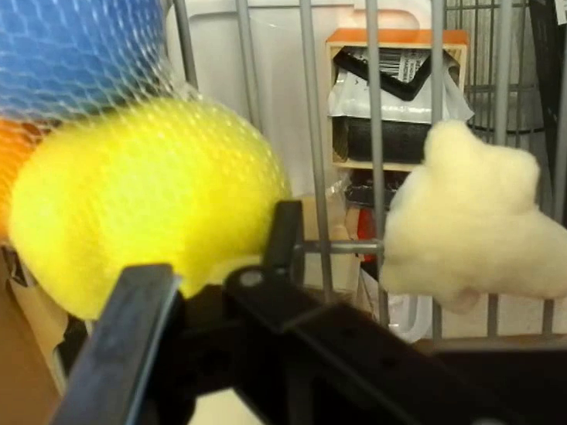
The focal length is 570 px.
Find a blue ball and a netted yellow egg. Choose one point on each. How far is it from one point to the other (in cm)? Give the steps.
Blue ball: at (12, 10), depth ≈ 12.7 cm
Netted yellow egg: at (153, 181), depth ≈ 14.4 cm
Offset in the image plane ≈ 4.7 cm
Depth offset = 14.4 − 12.7 = 1.7 cm
Total distance = √(offset in the image plane² + depth offset²) = √(4.7² + 1.7²) = 5.0 cm
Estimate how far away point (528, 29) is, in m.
0.763
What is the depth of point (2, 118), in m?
0.147
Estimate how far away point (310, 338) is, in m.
0.089
